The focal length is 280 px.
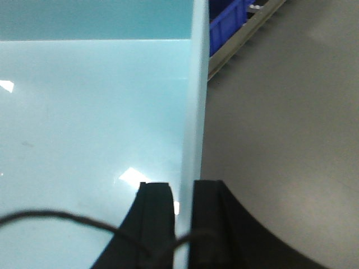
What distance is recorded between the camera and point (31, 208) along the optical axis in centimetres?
20.8

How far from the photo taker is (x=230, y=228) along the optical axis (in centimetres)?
8.2

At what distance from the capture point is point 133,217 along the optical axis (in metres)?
0.09

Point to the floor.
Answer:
[280, 140]

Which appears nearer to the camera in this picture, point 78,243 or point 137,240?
point 137,240

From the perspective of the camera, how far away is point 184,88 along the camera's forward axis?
21.9 centimetres

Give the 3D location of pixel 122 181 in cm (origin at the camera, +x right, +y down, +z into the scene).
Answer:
(-4.0, 4.0, 19.7)

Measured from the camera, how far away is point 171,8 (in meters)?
0.20

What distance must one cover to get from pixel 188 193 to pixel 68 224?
0.486 feet

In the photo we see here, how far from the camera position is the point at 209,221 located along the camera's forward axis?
0.08m

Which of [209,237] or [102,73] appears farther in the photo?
[102,73]

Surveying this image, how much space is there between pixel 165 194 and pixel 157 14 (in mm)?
150

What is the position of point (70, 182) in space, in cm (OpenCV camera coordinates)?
(-7.9, 4.1, 20.3)

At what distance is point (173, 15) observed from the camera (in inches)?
8.06

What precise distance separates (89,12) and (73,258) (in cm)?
17.4

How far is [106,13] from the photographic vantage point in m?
0.21

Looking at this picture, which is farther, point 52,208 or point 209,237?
point 52,208

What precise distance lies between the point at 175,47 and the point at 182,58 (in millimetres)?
10
